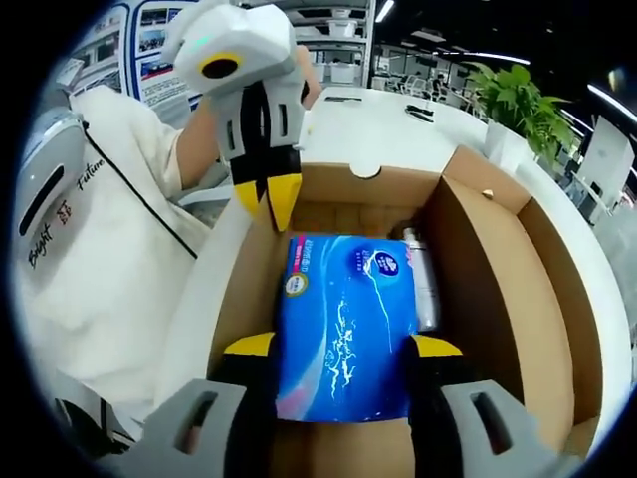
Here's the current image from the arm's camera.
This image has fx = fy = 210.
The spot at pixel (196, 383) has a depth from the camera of 2.0 in.
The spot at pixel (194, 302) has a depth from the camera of 7.0 in.
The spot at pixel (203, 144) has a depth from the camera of 9.9 in.
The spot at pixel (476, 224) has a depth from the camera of 5.4 in.
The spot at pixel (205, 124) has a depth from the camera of 9.0 in.
